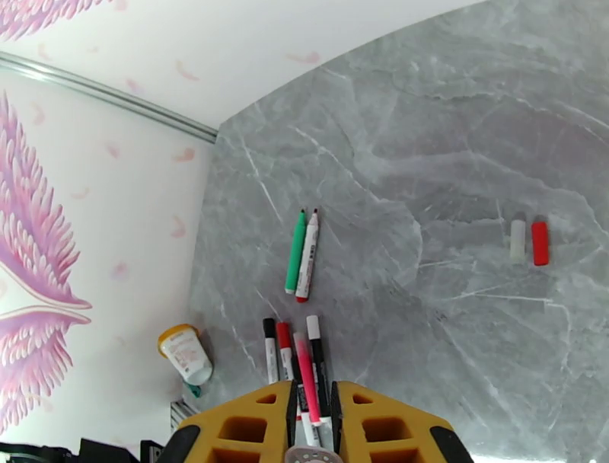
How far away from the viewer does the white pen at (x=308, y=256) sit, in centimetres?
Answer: 43.8 cm
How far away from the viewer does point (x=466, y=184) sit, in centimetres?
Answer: 31.4 cm
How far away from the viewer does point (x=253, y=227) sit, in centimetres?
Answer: 57.2 cm
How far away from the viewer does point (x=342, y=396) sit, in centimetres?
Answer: 7.8 cm
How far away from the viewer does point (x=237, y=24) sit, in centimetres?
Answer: 44.8 cm
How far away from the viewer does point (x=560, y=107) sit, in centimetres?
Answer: 23.8 cm
